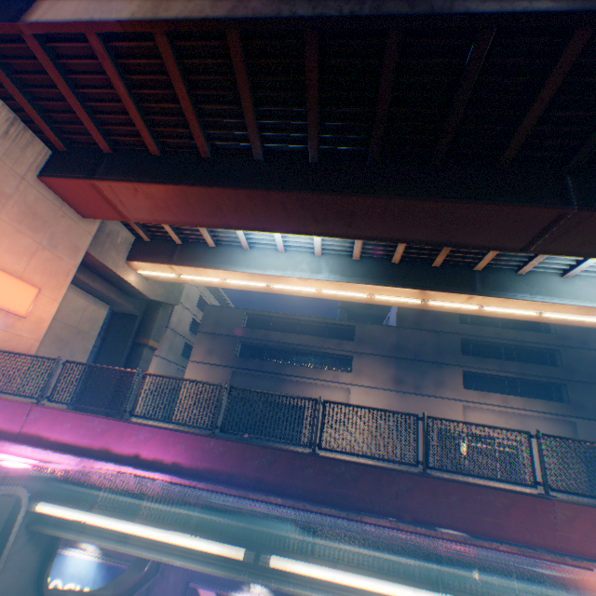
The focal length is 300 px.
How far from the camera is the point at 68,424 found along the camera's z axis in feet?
24.2

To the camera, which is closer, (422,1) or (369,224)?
(422,1)

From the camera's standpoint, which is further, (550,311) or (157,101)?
(550,311)

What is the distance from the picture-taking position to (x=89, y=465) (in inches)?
266

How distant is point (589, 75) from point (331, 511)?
10.9m

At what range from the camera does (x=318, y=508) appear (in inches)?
239

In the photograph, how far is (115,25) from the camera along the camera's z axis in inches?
268

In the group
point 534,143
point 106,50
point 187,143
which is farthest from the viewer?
point 187,143

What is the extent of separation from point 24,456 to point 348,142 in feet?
38.0

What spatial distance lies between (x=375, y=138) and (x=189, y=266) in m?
10.2

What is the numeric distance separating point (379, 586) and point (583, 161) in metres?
10.5

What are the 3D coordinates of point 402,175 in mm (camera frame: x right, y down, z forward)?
(3051, -3567, 8680)

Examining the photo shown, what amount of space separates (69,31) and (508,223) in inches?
484

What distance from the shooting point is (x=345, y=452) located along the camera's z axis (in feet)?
23.5

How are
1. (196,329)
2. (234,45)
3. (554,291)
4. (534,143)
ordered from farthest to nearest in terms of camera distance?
(196,329) > (554,291) > (534,143) > (234,45)

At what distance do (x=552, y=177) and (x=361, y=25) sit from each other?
649 centimetres

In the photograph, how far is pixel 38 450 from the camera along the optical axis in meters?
6.97

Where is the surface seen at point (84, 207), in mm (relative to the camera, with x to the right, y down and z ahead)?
(-7979, -3390, 11125)

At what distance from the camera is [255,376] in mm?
28281

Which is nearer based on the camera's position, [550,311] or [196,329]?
[550,311]

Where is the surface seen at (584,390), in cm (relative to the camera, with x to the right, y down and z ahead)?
(2423, 784, 2522)

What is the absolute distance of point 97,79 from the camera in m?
8.38

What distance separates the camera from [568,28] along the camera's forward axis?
19.6 feet
